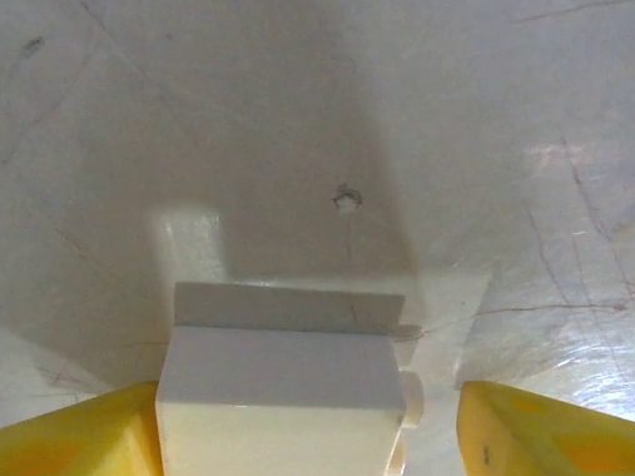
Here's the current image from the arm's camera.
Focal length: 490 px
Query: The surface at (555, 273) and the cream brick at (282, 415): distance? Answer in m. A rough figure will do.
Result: 0.05
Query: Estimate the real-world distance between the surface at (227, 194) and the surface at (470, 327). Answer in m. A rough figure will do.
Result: 0.05
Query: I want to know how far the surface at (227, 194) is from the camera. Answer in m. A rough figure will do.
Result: 0.07
